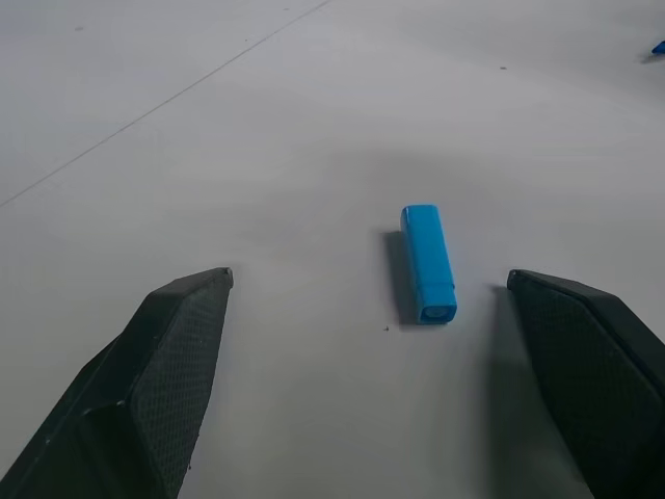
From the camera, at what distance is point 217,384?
0.090 meters

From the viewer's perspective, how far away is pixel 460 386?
89 millimetres

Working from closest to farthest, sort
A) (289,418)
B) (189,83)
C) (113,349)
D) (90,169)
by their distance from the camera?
(113,349) → (289,418) → (90,169) → (189,83)

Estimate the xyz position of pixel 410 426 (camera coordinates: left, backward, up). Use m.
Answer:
(-0.016, -0.084, -0.036)

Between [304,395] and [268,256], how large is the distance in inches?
1.59

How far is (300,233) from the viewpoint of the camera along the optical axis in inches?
4.62

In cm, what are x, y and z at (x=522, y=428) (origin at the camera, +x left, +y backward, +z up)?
(-3.8, -8.2, -3.6)

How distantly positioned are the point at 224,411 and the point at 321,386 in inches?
0.82

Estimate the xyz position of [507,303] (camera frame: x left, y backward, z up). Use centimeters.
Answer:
(-4.3, -10.1, -1.3)

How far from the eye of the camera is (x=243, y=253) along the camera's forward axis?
0.114 m

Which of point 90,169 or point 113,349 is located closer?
point 113,349

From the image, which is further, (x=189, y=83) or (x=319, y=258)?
(x=189, y=83)

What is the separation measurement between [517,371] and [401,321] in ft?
0.090

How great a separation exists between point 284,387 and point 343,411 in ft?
0.045

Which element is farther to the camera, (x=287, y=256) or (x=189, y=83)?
(x=189, y=83)

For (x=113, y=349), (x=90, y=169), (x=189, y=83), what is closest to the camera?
(x=113, y=349)

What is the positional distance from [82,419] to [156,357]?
1.2 centimetres

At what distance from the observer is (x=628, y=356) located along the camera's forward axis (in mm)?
61

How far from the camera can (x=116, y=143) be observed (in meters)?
0.155

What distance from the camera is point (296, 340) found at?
0.096 m

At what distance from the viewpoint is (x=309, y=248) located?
114 millimetres

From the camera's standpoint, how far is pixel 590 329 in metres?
0.068
